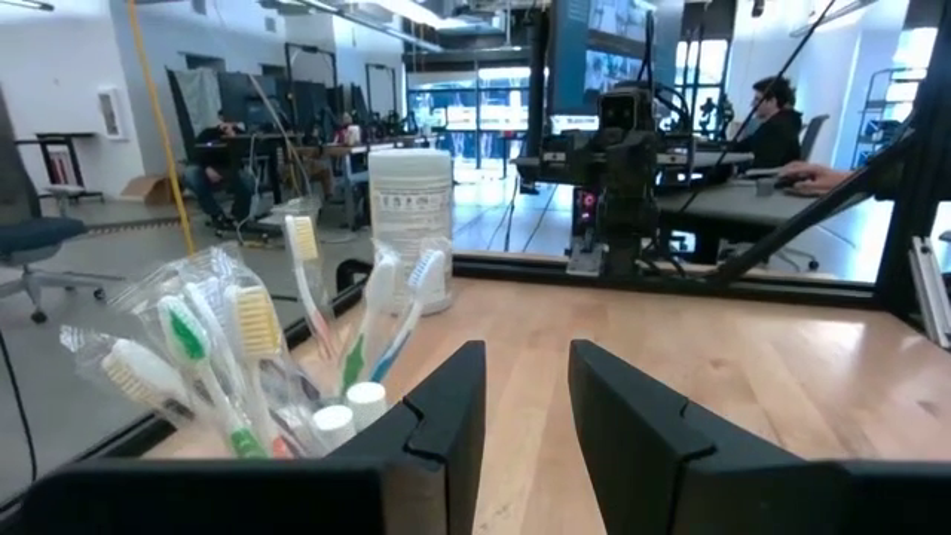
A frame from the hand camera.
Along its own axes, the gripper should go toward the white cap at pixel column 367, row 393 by 3.0 inches left and 4.2 inches down.
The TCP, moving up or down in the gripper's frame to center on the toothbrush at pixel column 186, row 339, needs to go 1.3 inches down.
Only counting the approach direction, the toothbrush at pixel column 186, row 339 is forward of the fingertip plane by 2.6 inches.
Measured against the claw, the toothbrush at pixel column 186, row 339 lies left.
